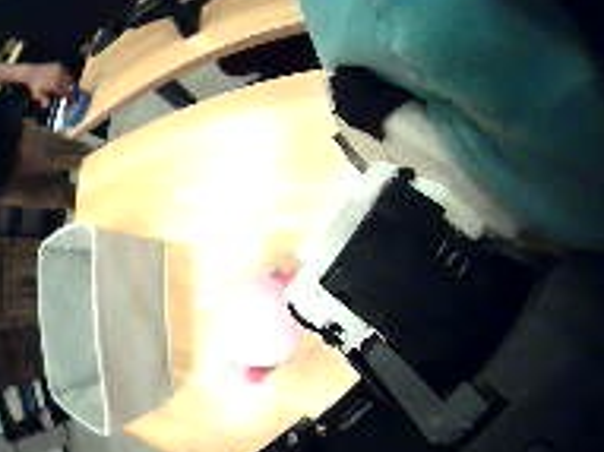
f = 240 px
Prompt: Out of the spot at column 80, row 83 and the spot at column 191, row 320, which is closer in? Use a full sentence.
Response: Between the spot at column 191, row 320 and the spot at column 80, row 83, the nearer to the camera turns out to be the spot at column 191, row 320.

Prompt: How distant is the spot at column 80, row 83 from the spot at column 166, row 137? Answer in m. Use a full sentence.
Response: The segment joining the spot at column 166, row 137 and the spot at column 80, row 83 has a length of 0.512 m.

Prompt: How far away from the viewer does the spot at column 314, row 112 sit? Answer in m. Use a full sentence.
Response: The spot at column 314, row 112 sits 0.391 m from the camera.

